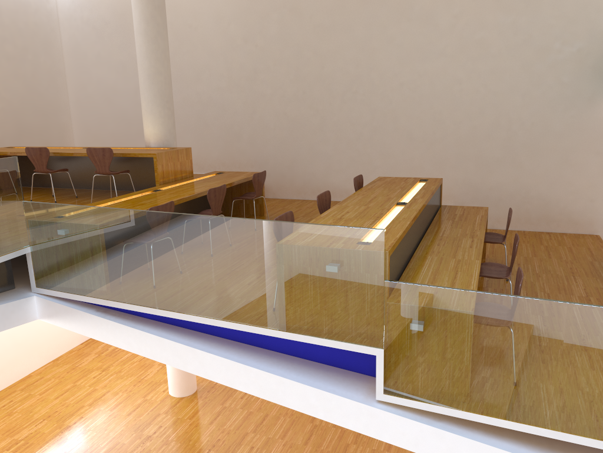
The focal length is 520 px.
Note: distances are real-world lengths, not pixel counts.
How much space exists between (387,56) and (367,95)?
0.61 m

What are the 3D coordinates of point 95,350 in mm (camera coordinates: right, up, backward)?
(-3888, -2342, -9865)

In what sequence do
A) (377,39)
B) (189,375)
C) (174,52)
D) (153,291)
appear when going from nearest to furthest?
(153,291) → (377,39) → (189,375) → (174,52)

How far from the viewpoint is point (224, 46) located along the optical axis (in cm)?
824

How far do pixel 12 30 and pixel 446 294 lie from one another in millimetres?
8429

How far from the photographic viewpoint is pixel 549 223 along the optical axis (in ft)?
23.5

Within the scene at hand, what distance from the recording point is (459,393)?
3.13 metres

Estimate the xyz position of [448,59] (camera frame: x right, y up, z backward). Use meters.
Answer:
(2.01, 2.28, -7.13)

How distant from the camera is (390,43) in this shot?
7.35 metres

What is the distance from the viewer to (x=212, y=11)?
818 centimetres

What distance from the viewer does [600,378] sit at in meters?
2.77

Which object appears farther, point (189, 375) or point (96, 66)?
point (96, 66)

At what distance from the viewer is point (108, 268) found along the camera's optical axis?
416 centimetres

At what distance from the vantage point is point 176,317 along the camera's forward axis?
156 inches

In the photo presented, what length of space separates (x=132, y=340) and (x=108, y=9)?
6801 mm

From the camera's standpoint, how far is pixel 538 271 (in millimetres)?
5607

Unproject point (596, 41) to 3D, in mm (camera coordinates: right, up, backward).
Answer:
(3666, 2292, -6483)

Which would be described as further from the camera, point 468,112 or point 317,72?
point 317,72

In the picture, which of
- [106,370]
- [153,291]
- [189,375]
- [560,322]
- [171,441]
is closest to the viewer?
[560,322]

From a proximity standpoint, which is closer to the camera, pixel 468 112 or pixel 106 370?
pixel 468 112

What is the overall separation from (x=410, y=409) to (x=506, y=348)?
0.78 m

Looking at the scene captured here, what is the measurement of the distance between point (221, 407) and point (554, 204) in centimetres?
548

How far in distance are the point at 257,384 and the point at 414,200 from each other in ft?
7.30
